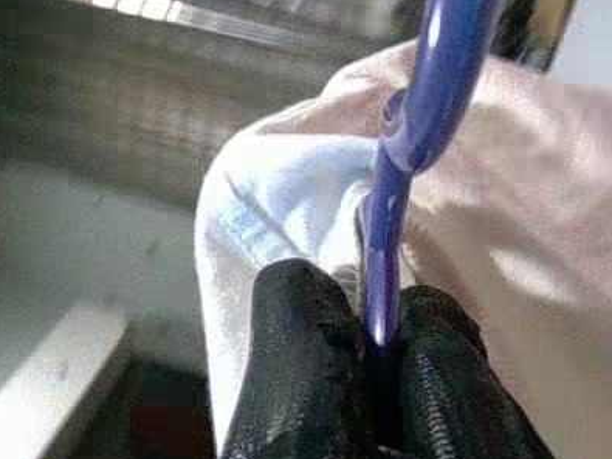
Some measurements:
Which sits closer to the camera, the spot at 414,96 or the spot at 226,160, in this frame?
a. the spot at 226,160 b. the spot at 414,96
b
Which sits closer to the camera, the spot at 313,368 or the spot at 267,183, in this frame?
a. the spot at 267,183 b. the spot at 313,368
b
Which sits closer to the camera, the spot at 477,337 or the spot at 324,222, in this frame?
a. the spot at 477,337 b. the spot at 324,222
a
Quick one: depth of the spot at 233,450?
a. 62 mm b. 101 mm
a
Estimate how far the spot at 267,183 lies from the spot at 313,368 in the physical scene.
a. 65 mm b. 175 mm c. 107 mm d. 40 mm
a
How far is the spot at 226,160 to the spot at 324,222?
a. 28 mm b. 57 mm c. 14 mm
a
